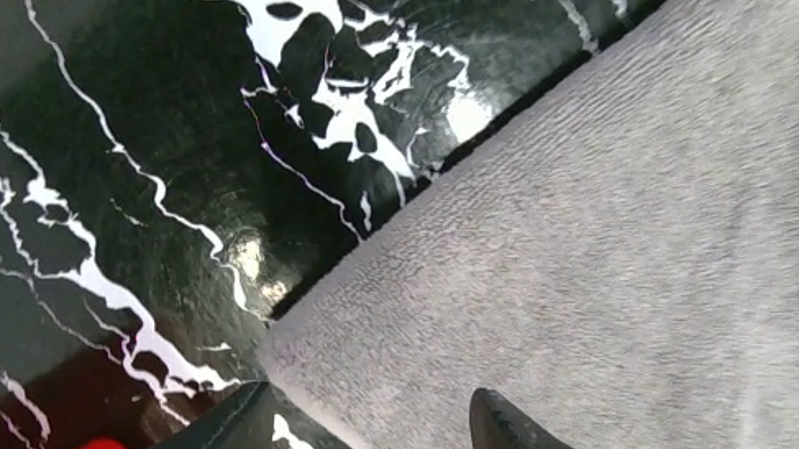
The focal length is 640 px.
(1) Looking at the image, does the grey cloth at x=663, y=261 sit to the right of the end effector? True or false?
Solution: true
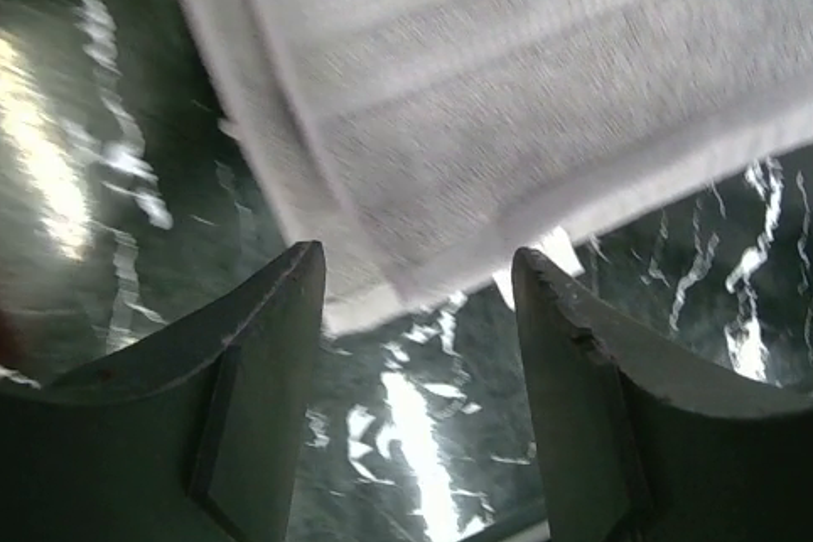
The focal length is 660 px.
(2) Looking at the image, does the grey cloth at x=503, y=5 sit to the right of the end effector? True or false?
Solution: true
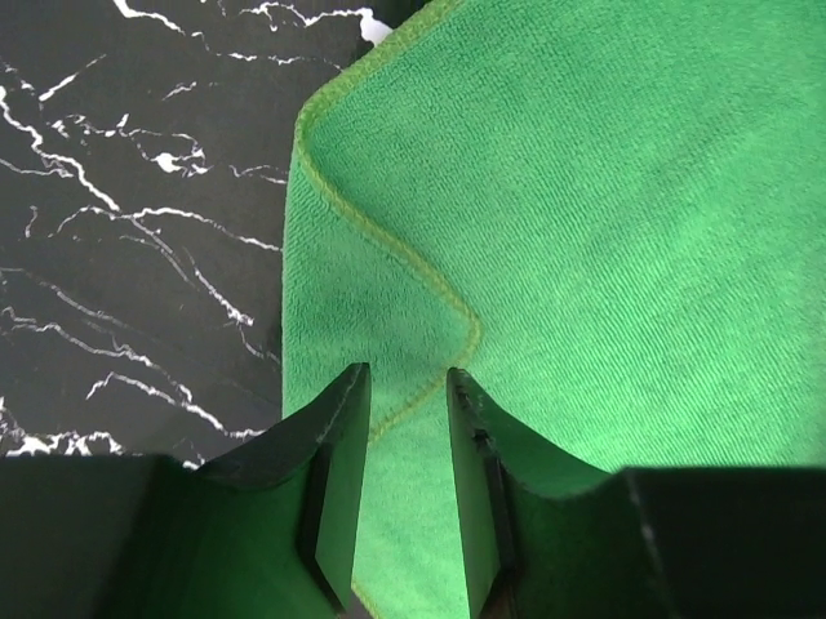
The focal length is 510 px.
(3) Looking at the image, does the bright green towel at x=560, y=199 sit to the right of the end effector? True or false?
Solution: true
